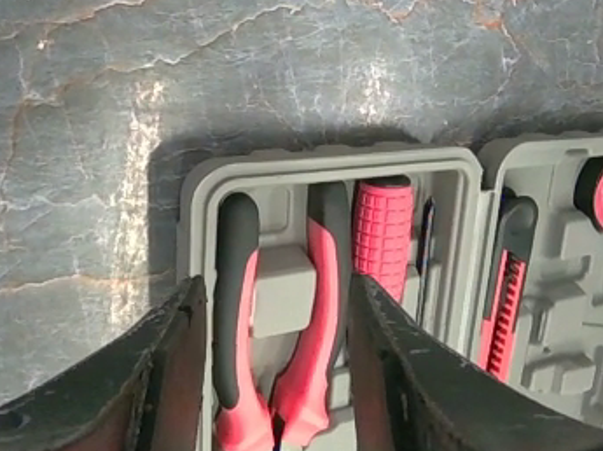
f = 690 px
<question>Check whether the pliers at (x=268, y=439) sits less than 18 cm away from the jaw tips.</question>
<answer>yes</answer>
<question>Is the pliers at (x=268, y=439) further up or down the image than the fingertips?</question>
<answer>down</answer>
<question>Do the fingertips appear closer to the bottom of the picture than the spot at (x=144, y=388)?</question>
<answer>no</answer>
